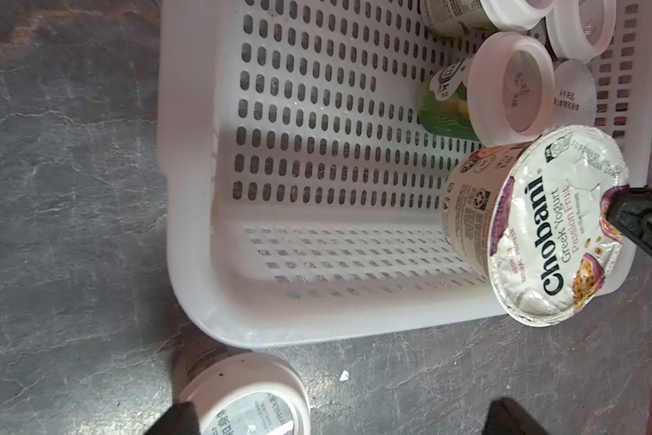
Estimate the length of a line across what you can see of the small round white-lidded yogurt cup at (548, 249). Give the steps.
Actual size ≈ 9.1 cm
Endpoints: (520, 143), (566, 317)
Size in pixels = √((566 - 520)² + (317 - 143)²) = 180 px
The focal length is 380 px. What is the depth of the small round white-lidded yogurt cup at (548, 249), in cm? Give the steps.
Depth = focal length · actual size / size in pixels = 380 · 9.1 / 180 = 19.2 cm
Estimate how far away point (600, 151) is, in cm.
18.6
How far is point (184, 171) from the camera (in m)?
0.128
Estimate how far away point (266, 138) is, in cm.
24.7
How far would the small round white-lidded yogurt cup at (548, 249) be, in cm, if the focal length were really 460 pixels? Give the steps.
Depth = focal length · actual size / size in pixels = 460 · 9.1 / 180 = 23.3 cm
